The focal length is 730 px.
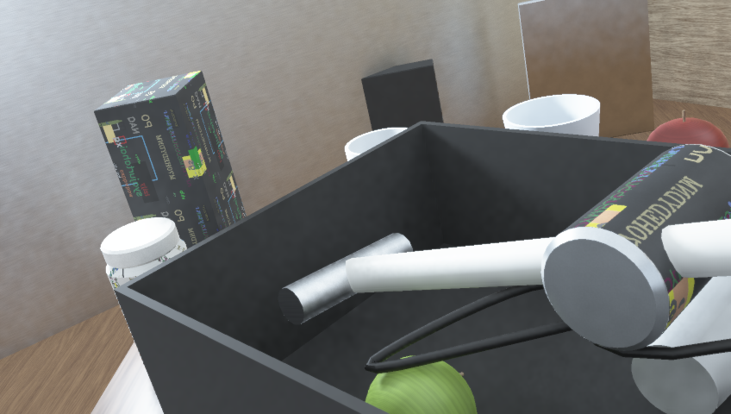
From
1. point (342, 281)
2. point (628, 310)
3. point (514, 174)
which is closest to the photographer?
point (628, 310)

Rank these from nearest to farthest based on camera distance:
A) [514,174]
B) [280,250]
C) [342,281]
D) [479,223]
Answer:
1. [342,281]
2. [280,250]
3. [514,174]
4. [479,223]

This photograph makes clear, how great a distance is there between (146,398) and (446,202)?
296 mm

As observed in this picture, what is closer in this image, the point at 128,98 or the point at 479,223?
the point at 128,98

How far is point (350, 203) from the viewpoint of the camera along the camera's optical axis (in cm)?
58.0

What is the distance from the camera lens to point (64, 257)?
8.750 feet

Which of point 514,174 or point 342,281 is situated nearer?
point 342,281

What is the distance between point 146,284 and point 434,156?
0.908ft

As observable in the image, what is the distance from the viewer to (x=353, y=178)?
22.77 inches

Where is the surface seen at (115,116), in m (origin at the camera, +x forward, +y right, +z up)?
(0.576, -0.198, 0.071)

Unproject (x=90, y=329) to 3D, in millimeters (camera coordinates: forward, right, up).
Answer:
(2691, -1014, -451)

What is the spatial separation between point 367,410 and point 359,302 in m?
0.304

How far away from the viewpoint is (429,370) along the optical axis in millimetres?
404

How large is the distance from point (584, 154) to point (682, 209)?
0.175 m

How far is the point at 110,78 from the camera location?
102.86 inches

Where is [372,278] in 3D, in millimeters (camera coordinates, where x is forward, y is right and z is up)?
(486, 5, -47)

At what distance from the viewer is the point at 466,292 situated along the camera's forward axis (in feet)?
1.925

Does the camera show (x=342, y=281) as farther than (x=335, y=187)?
No

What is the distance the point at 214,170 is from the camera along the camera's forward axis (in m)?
0.624

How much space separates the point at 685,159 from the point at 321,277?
0.786ft

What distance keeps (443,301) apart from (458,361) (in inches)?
3.20

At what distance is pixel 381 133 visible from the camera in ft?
2.280

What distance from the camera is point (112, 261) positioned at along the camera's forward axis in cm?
52.6
